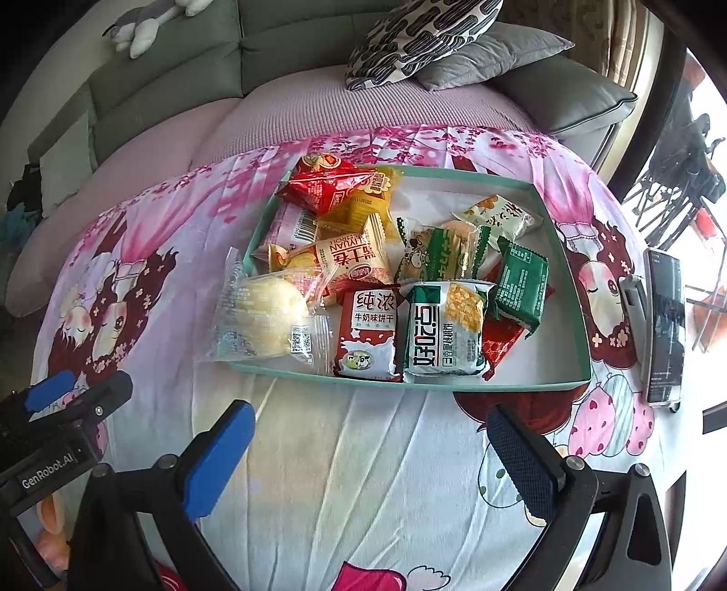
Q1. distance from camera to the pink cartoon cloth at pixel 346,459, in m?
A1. 0.180 metres

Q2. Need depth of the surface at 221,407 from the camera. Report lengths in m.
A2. 0.203 metres

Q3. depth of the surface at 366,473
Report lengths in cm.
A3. 17.5 centimetres

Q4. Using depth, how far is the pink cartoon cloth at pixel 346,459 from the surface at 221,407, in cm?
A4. 11.2 centimetres

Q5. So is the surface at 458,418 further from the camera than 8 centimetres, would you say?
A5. yes

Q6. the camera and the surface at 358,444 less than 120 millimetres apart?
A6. no

